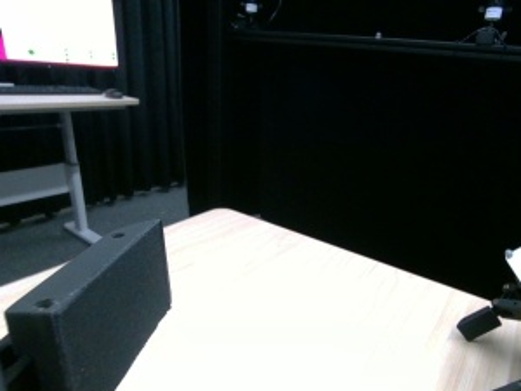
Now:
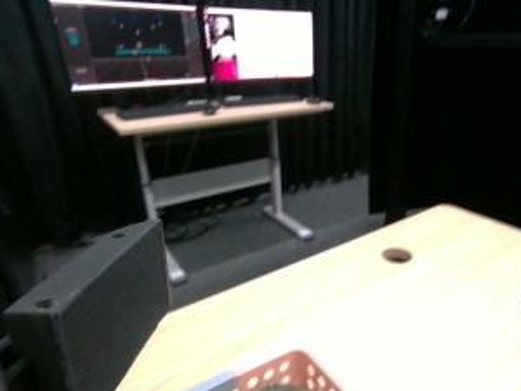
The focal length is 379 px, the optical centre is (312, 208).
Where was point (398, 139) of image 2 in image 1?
[215, 141]
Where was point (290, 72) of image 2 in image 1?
[88, 59]
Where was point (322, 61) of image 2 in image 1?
[136, 55]
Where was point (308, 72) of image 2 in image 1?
[112, 61]
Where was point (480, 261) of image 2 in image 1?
[235, 275]
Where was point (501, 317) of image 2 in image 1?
[233, 355]
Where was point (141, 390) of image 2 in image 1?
out of view
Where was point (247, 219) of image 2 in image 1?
[39, 240]
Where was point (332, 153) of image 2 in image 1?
[156, 159]
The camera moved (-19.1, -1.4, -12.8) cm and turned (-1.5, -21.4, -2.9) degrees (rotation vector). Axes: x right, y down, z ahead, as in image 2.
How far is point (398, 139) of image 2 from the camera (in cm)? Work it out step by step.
Same point in image 1: (215, 141)
Lens distortion: small
Without the rotation = (215, 141) rotated by (1.5, 21.4, 2.9) degrees = (362, 131)
Disparity in x = 362 - 398 = -36 px
Pixels from centre = 362 - 312 = 50 px
Depth = (focal length * move right - pixels from centre * move ahead) / disparity = (379 * (-19.1) - 50 * (-12.8)) / (-36) = (-7238.9 - (-640)) / (-36) = -6598.9 / (-36) = 183.3 cm
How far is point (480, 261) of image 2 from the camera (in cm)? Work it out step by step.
Same point in image 1: (235, 275)
Lens distortion: small
Without the rotation = (235, 275) rotated by (1.5, 21.4, 2.9) degrees = (375, 264)
Disparity in x = 375 - 480 = -105 px
Pixels from centre = 375 - 312 = 63 px
Depth = (focal length * move right - pixels from centre * move ahead) / disparity = (379 * (-19.1) - 63 * (-12.8)) / (-105) = (-7238.9 - (-806.4)) / (-105) = -6432.5 / (-105) = 61.3 cm
